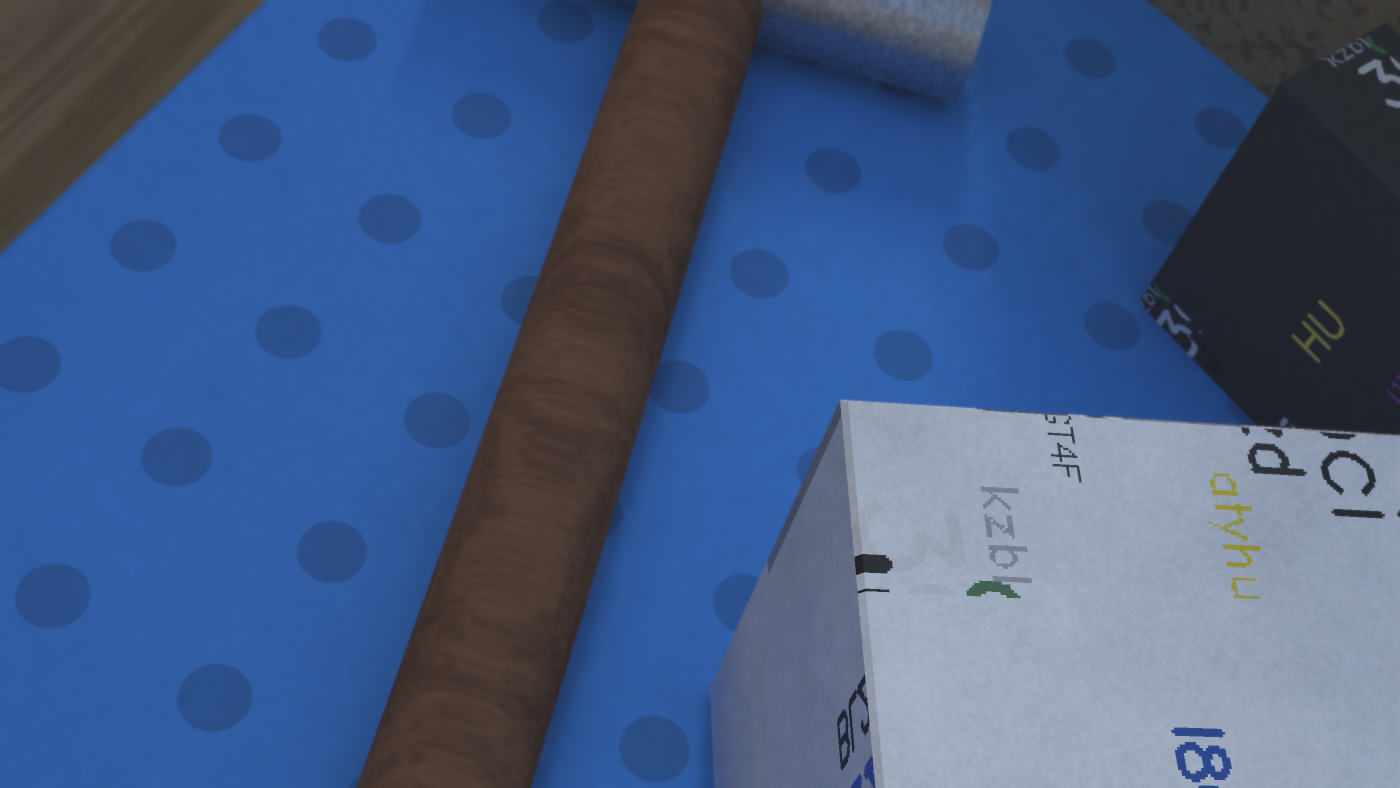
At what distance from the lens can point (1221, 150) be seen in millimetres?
411

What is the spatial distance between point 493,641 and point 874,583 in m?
0.081

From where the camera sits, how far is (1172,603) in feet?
0.783

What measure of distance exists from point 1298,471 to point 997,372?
11.9 cm

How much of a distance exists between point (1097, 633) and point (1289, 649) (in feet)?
0.081

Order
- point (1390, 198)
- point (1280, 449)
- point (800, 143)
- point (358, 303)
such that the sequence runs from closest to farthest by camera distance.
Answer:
point (1280, 449) → point (1390, 198) → point (358, 303) → point (800, 143)

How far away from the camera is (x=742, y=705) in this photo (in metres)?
0.295

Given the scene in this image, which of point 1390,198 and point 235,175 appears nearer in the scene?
point 1390,198

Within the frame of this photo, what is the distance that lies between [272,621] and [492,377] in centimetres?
6.1

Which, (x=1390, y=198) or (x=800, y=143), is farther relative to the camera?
(x=800, y=143)

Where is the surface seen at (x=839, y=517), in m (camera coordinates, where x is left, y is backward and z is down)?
(-0.018, -0.243, 0.016)

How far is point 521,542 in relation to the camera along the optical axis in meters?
0.303

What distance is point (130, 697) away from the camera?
0.305m

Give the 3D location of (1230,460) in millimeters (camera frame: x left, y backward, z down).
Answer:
(-69, -252, 9)

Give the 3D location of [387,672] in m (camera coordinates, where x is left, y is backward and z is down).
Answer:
(0.051, -0.315, 0.045)

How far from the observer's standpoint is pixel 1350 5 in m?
0.394

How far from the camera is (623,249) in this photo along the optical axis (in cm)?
33.7

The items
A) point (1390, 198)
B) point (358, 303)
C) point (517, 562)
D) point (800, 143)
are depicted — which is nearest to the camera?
point (517, 562)

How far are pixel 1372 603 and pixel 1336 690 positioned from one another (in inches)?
0.56

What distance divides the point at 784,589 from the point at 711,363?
0.306ft

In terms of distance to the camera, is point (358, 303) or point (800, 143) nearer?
point (358, 303)

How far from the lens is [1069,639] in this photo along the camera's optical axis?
233 millimetres

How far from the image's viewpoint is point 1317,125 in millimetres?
327
